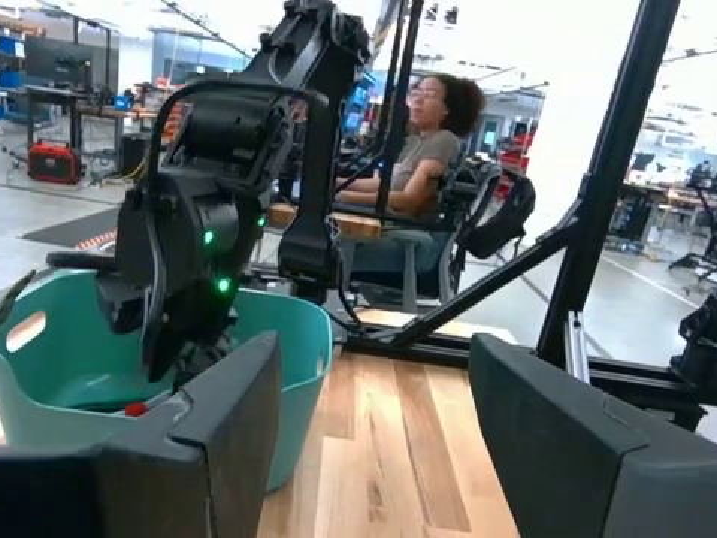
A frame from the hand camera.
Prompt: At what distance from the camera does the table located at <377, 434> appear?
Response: about 20.4in

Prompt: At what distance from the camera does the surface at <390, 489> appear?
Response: about 17.4in

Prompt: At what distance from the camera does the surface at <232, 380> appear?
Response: about 3.1in

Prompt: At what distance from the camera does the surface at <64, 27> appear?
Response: about 183.4in

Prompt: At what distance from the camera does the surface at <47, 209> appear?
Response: about 153.8in

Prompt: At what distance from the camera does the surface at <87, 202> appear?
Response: about 170.3in

